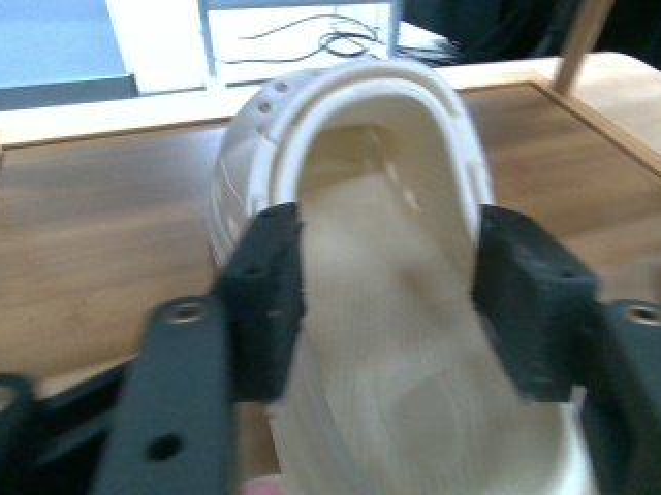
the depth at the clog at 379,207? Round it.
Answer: 25 centimetres
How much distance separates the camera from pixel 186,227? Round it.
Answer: 25 centimetres
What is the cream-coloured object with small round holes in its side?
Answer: It is a clog-style shoe.
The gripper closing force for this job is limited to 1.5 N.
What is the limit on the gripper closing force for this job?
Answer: 1.5 N
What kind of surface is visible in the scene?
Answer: A brown wood-grain surface
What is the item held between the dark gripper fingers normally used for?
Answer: It is normally worn on the foot.
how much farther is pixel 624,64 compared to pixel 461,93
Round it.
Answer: 8 centimetres
